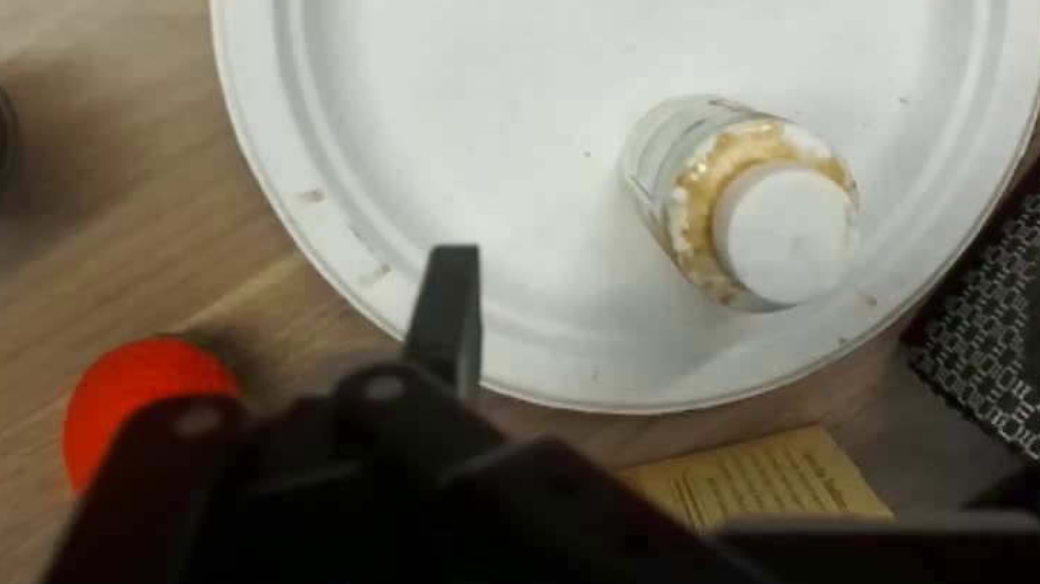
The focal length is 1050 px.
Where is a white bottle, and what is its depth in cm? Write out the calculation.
Position in the image: (737, 179)
Edges: (707, 296), (768, 114)
Apparent span = √((768 − 707)² + (296 − 114)²) = 192 px
Physical span ≈ 3.9 cm
Distance from the camera = focal length × physical span / apparent span = 1050 × 3.9 / 192 = 21.3 cm
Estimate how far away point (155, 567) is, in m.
0.087
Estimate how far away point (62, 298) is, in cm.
28.7
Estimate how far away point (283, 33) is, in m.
0.265
